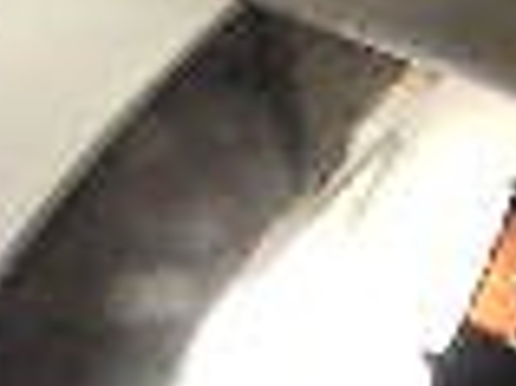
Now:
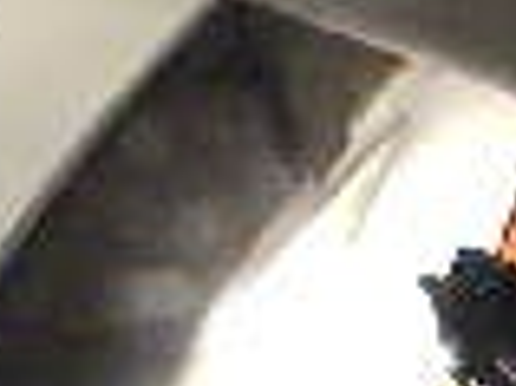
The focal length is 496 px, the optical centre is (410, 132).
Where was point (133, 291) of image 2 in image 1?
[135, 292]
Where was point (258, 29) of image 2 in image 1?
[270, 35]
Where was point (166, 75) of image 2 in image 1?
[178, 80]
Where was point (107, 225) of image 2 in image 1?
[113, 228]
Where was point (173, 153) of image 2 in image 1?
[180, 157]
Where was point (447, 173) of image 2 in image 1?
[445, 183]
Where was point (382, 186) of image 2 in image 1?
[381, 192]
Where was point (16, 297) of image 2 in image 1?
[26, 289]
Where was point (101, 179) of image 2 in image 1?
[116, 175]
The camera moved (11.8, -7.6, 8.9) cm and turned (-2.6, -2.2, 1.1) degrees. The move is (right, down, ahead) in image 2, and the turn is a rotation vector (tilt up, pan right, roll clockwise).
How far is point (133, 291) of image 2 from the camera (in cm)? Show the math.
Match in image 1: (135, 292)
Lens distortion: too large to triangulate
Estimated depth ≈ 214.9 cm
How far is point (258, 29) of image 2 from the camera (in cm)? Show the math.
Match in image 1: (270, 35)
Lens distortion: too large to triangulate
Estimated depth ≈ 217.2 cm
